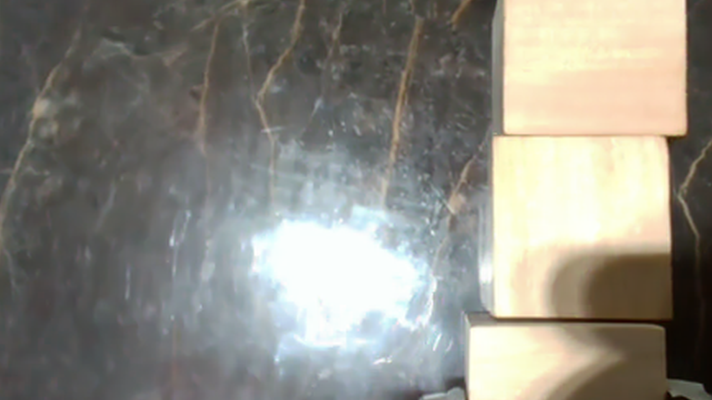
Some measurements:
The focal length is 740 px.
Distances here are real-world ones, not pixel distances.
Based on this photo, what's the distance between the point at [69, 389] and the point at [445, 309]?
approximately 12.9 cm

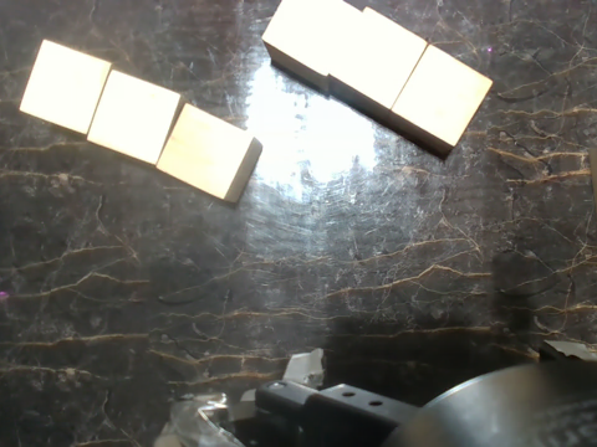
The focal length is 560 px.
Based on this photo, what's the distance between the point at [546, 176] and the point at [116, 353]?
approximately 35.1 cm

